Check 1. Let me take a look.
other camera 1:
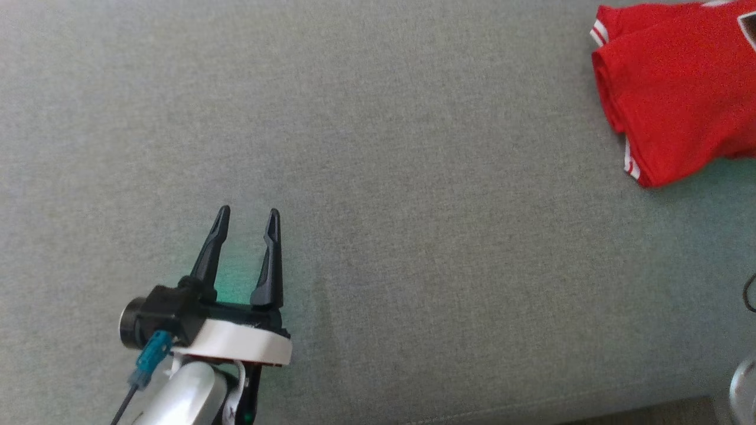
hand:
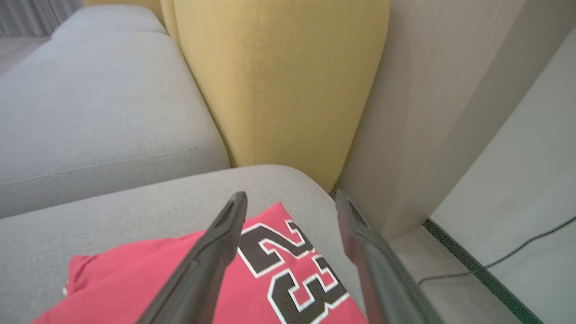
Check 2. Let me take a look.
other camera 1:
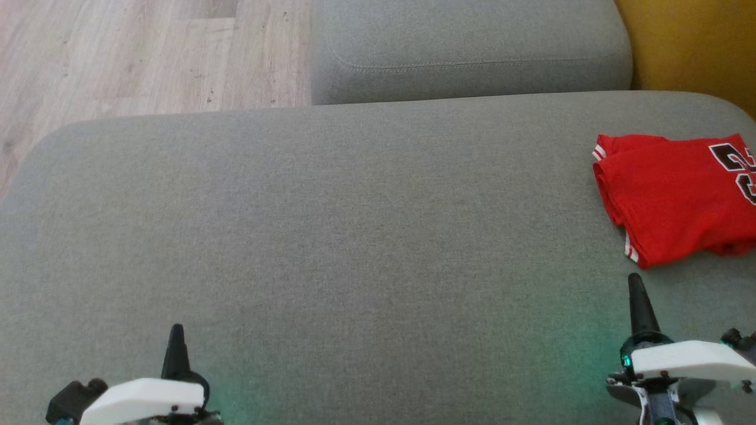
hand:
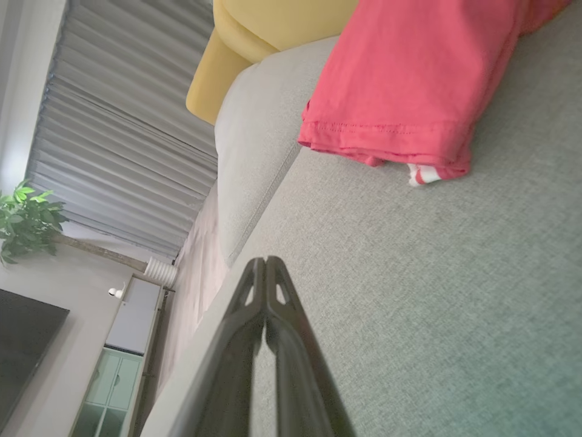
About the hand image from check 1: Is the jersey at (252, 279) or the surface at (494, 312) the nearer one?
the jersey at (252, 279)
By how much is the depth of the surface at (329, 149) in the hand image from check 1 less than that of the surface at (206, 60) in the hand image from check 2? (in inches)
78.7 inches
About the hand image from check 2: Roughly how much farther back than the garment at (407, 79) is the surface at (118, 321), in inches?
approximately 86.9 inches
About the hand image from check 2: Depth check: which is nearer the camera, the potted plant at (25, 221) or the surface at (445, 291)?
the surface at (445, 291)
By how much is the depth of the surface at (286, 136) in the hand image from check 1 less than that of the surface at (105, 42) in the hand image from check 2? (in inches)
100.5 inches
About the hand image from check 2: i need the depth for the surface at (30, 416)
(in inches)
approximately 68.0 inches
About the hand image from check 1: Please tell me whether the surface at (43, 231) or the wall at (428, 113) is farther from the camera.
the wall at (428, 113)
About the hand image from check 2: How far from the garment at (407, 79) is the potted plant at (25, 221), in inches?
approximately 143.7 inches
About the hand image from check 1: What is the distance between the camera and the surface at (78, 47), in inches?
approximately 29.5 inches
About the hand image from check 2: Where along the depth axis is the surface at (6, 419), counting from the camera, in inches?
approximately 62.0 inches
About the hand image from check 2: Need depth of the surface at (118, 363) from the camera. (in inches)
approximately 82.0 inches
